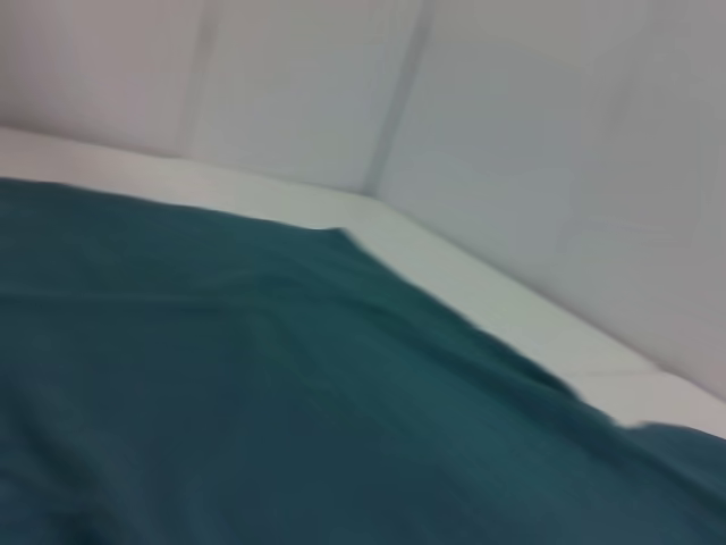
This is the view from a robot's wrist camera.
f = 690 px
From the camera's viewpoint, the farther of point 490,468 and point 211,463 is point 490,468.
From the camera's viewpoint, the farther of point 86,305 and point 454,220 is point 454,220.
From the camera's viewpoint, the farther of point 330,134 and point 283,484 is point 330,134.
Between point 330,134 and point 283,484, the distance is 0.873 m.
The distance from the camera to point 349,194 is 1.223 m.
